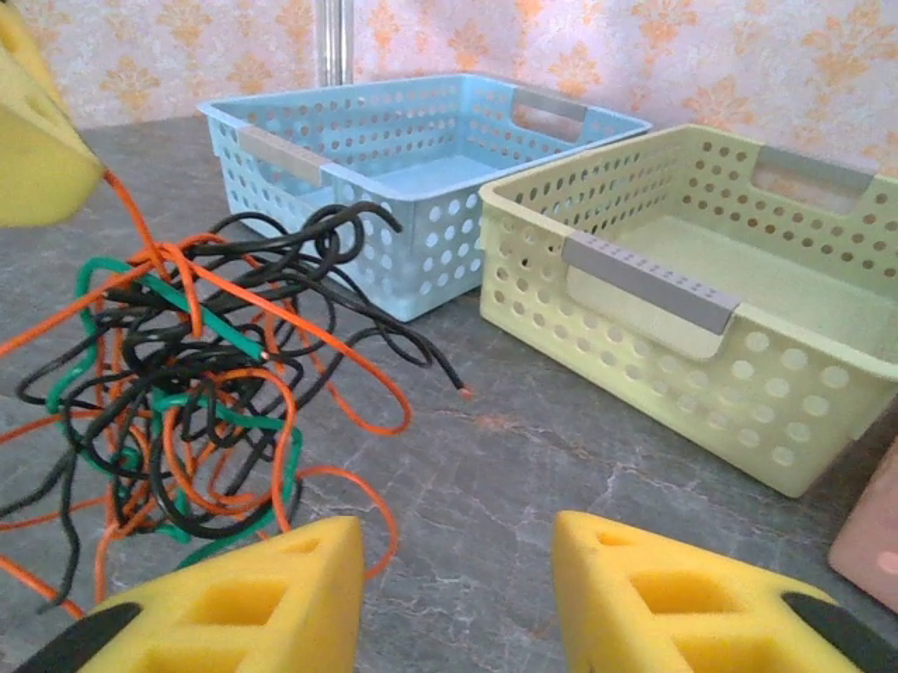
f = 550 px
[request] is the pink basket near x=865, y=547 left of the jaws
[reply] nope
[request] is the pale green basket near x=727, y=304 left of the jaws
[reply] nope
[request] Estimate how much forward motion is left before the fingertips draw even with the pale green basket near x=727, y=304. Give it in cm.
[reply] 13.1 cm in the pointing direction.
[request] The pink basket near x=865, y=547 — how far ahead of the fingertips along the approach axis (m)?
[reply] About 0.078 m along the axis.
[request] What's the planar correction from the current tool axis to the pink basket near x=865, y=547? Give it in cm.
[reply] It's 15.3 cm right and 8.8 cm down.
